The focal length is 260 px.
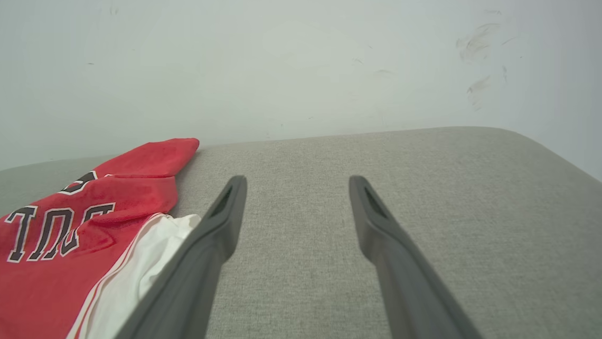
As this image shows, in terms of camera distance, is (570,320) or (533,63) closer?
(570,320)

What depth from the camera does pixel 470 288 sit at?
19.6 cm

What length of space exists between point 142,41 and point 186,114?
0.175 meters

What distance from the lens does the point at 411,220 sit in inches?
10.09

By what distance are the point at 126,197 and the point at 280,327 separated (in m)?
0.218

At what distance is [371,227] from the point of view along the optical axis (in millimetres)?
85

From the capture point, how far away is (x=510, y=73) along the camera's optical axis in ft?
1.784

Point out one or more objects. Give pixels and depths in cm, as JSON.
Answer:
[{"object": "garment", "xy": [65, 229], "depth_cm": 26.0}]

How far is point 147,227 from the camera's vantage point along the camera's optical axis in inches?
10.12

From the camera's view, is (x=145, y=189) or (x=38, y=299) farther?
(x=145, y=189)

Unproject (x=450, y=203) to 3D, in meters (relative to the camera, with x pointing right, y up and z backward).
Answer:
(0.157, -0.036, -0.274)

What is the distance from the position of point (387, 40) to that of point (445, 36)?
0.377 ft

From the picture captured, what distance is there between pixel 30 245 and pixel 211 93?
1.422ft

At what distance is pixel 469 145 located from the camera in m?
0.379

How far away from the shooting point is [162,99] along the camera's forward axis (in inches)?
23.73

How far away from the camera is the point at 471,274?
0.205 meters

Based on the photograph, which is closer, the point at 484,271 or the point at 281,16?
the point at 484,271

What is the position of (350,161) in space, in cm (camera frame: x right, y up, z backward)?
(6.8, 1.2, -36.0)
